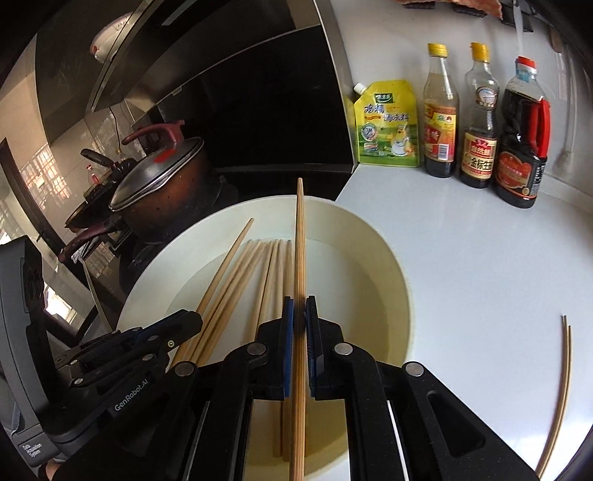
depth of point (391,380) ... 3 inches.
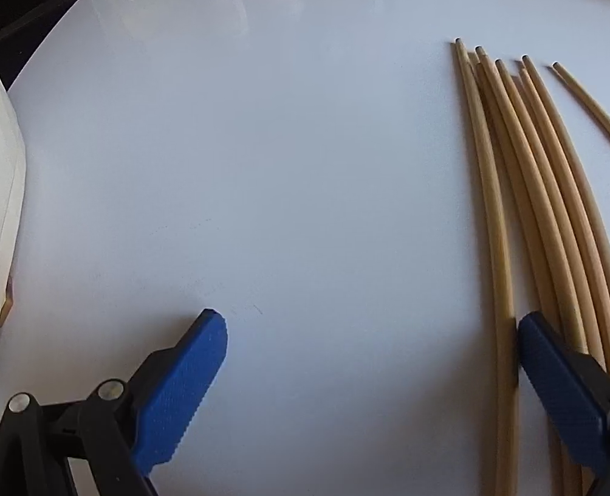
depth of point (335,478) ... 4 inches.
